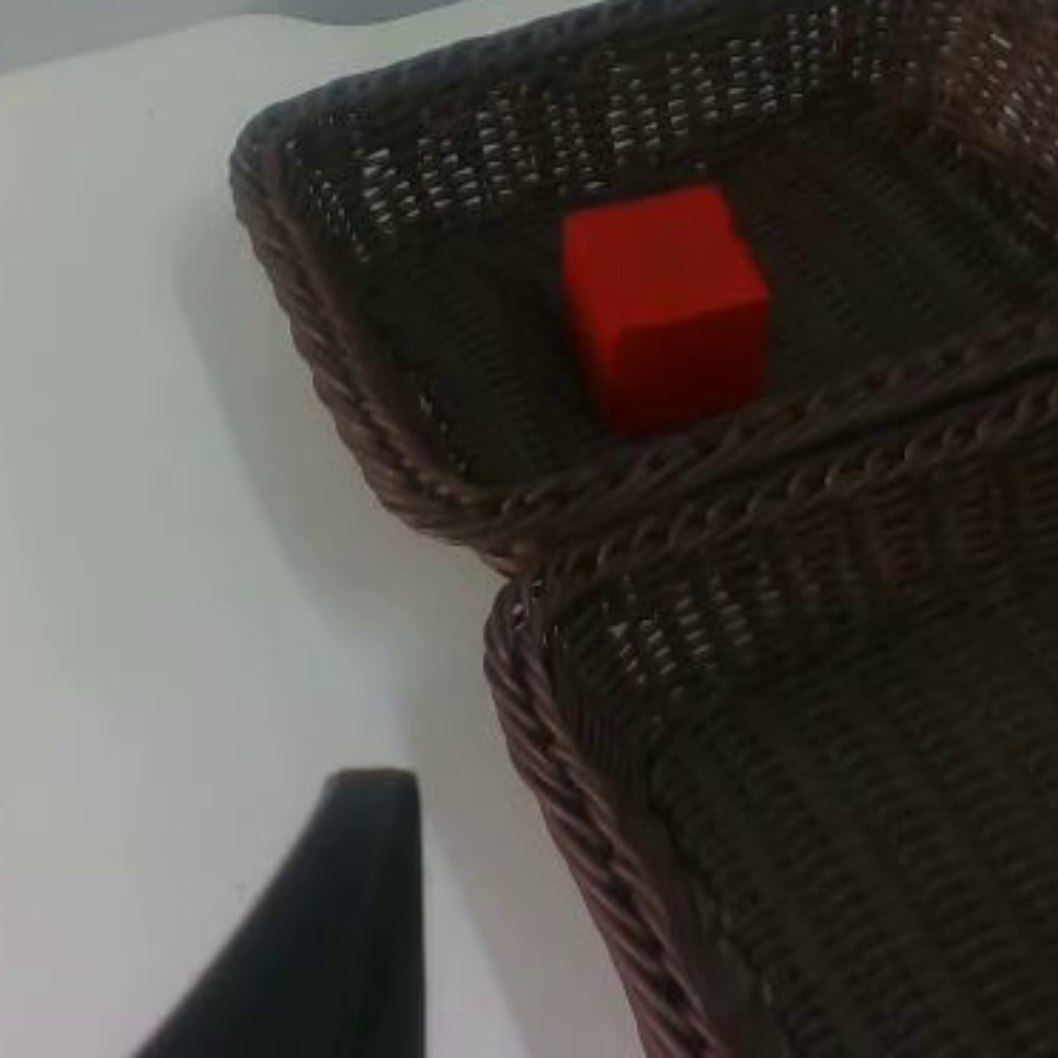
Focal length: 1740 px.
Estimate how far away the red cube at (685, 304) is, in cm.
50.6
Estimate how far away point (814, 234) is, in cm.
59.5
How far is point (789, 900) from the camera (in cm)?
44.7
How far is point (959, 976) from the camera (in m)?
0.434
